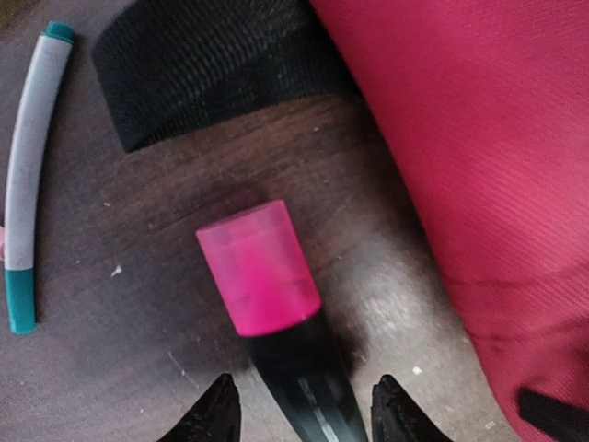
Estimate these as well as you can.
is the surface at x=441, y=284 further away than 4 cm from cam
yes

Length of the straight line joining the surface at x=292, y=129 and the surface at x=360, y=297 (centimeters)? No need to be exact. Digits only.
6

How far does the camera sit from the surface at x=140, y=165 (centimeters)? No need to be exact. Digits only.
9

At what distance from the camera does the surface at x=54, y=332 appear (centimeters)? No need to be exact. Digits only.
10

